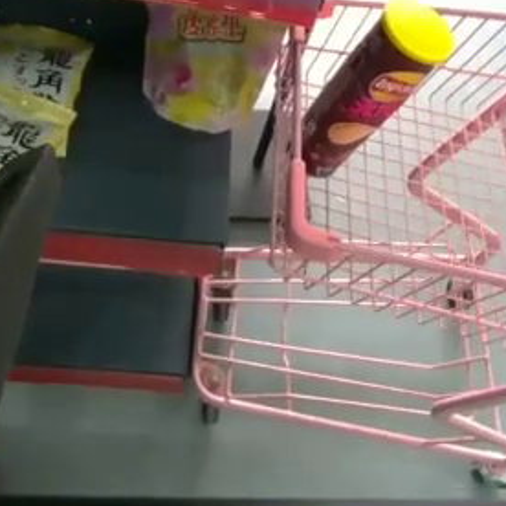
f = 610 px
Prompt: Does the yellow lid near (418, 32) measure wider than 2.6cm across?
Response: Yes.

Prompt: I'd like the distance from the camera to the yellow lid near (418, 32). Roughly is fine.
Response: 49cm or so.

